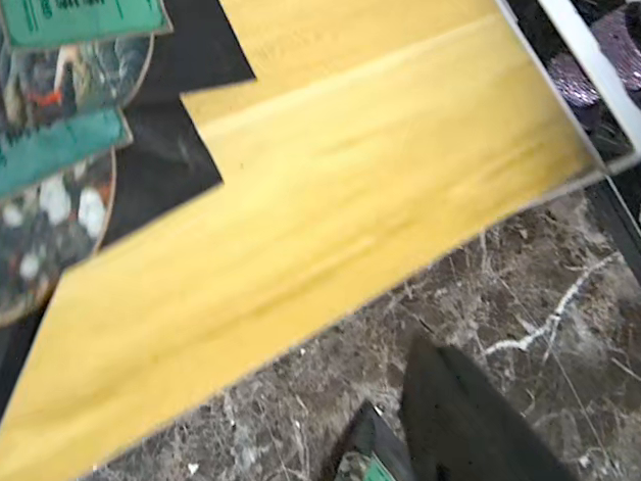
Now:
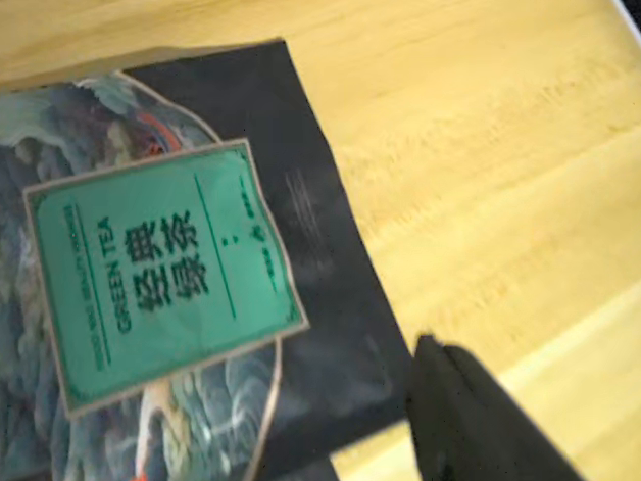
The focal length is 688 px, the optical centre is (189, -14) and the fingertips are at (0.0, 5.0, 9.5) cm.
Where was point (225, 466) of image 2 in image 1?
[113, 93]
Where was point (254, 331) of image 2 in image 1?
[135, 26]
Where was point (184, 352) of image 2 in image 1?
[87, 32]
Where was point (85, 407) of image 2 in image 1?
[21, 50]
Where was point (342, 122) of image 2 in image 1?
out of view
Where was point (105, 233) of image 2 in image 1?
out of view
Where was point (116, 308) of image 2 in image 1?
[42, 3]
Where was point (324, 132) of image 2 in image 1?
out of view
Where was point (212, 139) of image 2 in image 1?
out of view
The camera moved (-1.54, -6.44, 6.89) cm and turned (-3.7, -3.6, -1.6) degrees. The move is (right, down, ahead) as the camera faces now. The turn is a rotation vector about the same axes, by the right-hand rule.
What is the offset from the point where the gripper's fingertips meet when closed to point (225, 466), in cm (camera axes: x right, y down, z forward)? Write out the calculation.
Match in image 1: (113, 93)
Lens distortion: small
With the camera's turn undone = (113, 93) rotated by (3.7, 3.6, 1.6) degrees = (155, 46)
Shift in y = 46 − 466 = -420 px
Pixels from centre = 46 − (-14) = 60 px
Depth = (focal length × move down − pixels from centre × move ahead) / shift = (688 × (-6.44) − 60 × 6.89) / (-420) = (-4430.72 − 413.4) / (-420) = -4844.12 / (-420) = 11.5 cm
Right of the camera ≈ 0.6 cm
Down from the camera ≈ 7.5 cm
From the fingertips = (right, down, depth) − fingertips = (0.6, 7.5, 11.5) − (0.0, 5.0, 9.5) = (0.6, 2.5, 2.0) cm
Between the fingers? no
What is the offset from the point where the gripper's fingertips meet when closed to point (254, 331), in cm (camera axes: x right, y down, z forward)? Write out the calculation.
Match in image 1: (135, 26)
Lens distortion: small
With the camera's turn undone = (135, 26) rotated by (3.7, 3.6, 1.6) degrees = (178, -19)
Shift in y = -19 − 331 = -350 px
Pixels from centre = -19 − (-14) = -5 px
Depth = (focal length × move down − pixels from centre × move ahead) / shift = (688 × (-6.44) − (-5) × 6.89) / (-350) = (-4430.72 − (-34.45)) / (-350) = -4396.27 / (-350) = 12.6 cm
Right of the camera ≈ 1.2 cm
Down from the camera ≈ 5.9 cm
From the fingertips = (right, down, depth) − fingertips = (1.2, 5.9, 12.6) − (0.0, 5.0, 9.5) = (1.2, 0.9, 3.1) cm
Between the fingers? no
